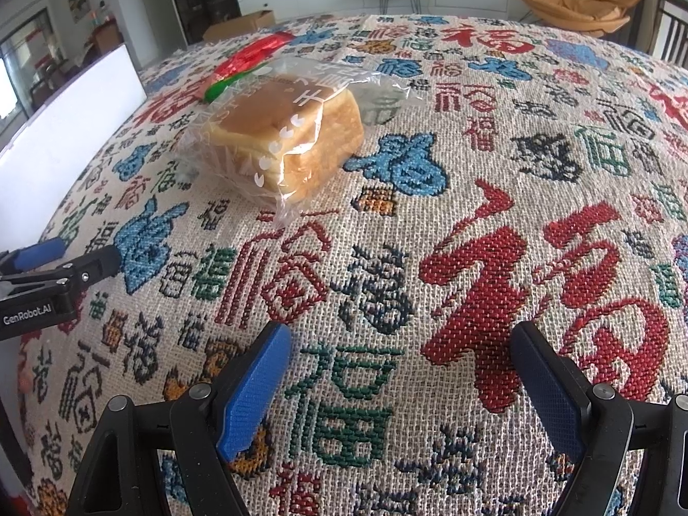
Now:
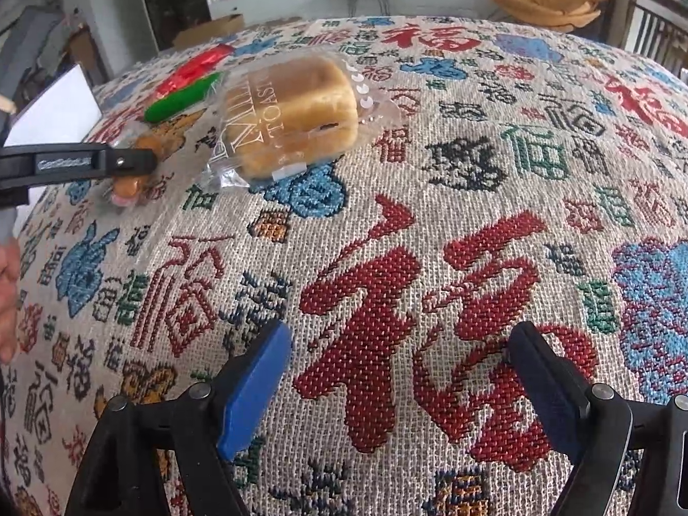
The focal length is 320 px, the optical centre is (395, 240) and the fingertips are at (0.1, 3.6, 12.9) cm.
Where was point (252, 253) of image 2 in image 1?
[360, 227]
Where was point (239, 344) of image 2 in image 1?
[358, 315]
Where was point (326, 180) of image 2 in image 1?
[425, 163]
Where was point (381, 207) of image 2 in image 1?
[482, 190]
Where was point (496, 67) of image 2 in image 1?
[555, 71]
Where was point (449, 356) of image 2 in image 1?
[559, 322]
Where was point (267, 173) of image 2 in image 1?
[361, 153]
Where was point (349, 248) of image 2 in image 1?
[460, 225]
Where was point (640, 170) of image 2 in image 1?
[687, 172]
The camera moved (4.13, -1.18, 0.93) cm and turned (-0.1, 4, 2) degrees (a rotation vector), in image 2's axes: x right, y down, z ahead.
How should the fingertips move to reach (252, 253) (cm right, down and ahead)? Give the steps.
In image 1: (360, 227)
Lens distortion: too large to triangulate
Depth by eye ≈ 14.4 cm
Right of the camera ≈ -7.0 cm
Down from the camera ≈ 0.6 cm
From the fingertips = (right, down, depth) - fingertips = (-7.0, 0.6, 14.4) - (0.1, 3.6, 12.9) = (-7.1, -3.0, 1.5) cm
Between the fingers? no
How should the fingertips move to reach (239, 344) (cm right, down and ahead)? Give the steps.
In image 1: (358, 315)
Lens distortion: too large to triangulate
Depth by eye ≈ 11.5 cm
Right of the camera ≈ -6.4 cm
Down from the camera ≈ 4.3 cm
From the fingertips = (right, down, depth) - fingertips = (-6.4, 4.3, 11.5) - (0.1, 3.6, 12.9) = (-6.5, 0.7, -1.4) cm
Between the fingers? no
